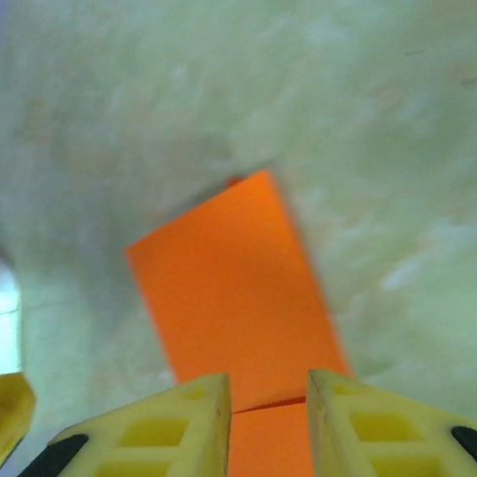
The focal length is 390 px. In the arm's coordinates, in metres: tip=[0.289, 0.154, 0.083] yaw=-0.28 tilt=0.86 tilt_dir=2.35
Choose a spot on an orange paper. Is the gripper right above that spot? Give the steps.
Orange paper: at (268, 437)
Going straight down, the gripper lands at: (402, 329)
Offset right in the picture: about -0.064 m
Offset up in the picture: about -0.063 m
Picture right, in the arm's axes = (cos(yaw), sin(yaw)) = (cos(-0.28), sin(-0.28)) = (0.961, -0.276)
Picture up, in the arm's axes = (-sin(yaw), cos(yaw)) = (0.276, 0.961)
Move = offset right * picture right + offset up * picture up = -0.064 * (0.961, -0.276) + (-0.063) * (0.276, 0.961) = (-0.079, -0.043) m
Goal = tip + move = (0.289, 0.154) + (-0.079, -0.043) = (0.210, 0.111) m
Distance to move = sqrt((-0.079)^2 + (-0.043)^2) = 0.090 m
Lined up (within 0.02 m)? 0.090 >= 0.02, so no
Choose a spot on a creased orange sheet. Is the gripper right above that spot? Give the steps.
Creased orange sheet: at (224, 277)
Going straight down, the gripper lands at: (402, 329)
Offset right in the picture: about -0.087 m
Offset up in the picture: about 0.012 m
Picture right, in the arm's axes = (cos(yaw), sin(yaw)) = (cos(-0.28), sin(-0.28)) = (0.961, -0.276)
Picture up, in the arm's axes = (-sin(yaw), cos(yaw)) = (0.276, 0.961)
Move = offset right * picture right + offset up * picture up = -0.087 * (0.961, -0.276) + 0.012 * (0.276, 0.961) = (-0.080, 0.036) m
Goal = tip + move = (0.289, 0.154) + (-0.080, 0.036) = (0.209, 0.190) m
Distance to move = sqrt((-0.080)^2 + 0.036^2) = 0.088 m
Lined up (within 0.02 m)? 0.088 >= 0.02, so no
